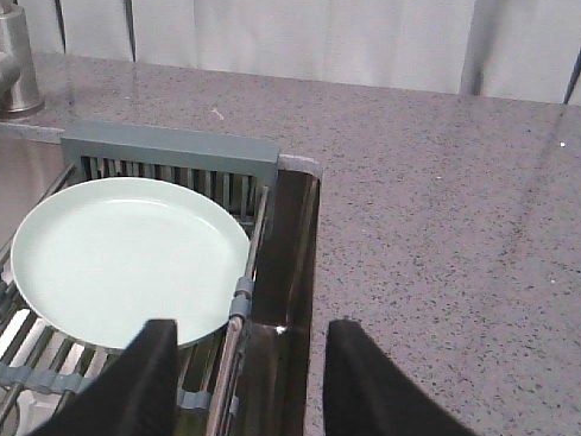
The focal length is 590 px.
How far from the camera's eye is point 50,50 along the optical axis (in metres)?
0.668

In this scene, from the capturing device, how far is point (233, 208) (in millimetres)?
534

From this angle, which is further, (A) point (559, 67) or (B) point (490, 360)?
(A) point (559, 67)

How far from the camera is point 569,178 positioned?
0.512m

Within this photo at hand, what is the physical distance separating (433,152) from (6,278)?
37.5 cm

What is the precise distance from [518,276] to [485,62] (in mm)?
314

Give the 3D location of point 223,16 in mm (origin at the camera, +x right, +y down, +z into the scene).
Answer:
(-71, -218, 624)

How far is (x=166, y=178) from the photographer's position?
1.711 ft

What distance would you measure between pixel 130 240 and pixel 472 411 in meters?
0.292

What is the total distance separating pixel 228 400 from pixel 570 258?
258 millimetres

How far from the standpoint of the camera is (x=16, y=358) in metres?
0.405

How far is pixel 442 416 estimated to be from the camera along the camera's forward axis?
83mm

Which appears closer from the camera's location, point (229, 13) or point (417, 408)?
point (417, 408)

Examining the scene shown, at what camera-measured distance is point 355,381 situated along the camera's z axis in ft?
0.308

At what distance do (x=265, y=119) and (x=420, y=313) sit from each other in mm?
277

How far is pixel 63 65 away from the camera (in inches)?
25.19

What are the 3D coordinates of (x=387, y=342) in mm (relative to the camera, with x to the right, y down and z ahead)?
(57, 73, 341)

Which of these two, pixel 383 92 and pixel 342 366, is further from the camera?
pixel 383 92

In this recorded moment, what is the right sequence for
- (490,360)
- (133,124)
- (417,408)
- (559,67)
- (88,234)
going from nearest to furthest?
(417,408) < (490,360) < (88,234) < (133,124) < (559,67)

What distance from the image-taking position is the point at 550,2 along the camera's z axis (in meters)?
0.579

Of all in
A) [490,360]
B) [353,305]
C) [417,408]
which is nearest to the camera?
[417,408]

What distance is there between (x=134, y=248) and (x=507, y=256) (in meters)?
0.283

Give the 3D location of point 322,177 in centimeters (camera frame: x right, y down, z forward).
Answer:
(2.8, -3.3, 48.7)
